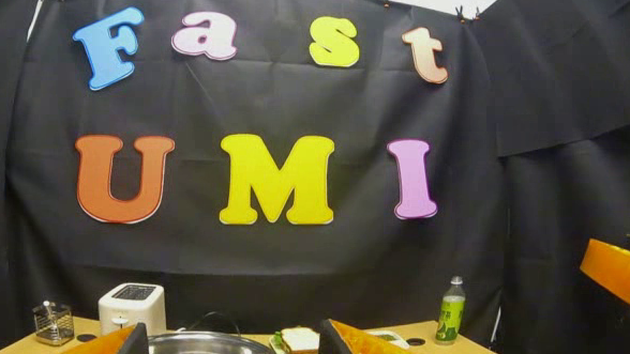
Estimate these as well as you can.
Please tell me the depth of the green bottle @ (450, 310) as seen from the camera. Give it in centimeters. Round it. Write numbers in words. seventy-two centimetres
Who's farther from the camera here, pixel (348, 11) or the white toaster @ (132, 307)? pixel (348, 11)
depth check: pixel (534, 210) beyond pixel (57, 183)? yes
Is pixel (359, 342) or is pixel (228, 286) the farther one from the camera? pixel (228, 286)
From where the camera stands, is pixel (518, 282) or pixel (126, 240) closer? pixel (126, 240)
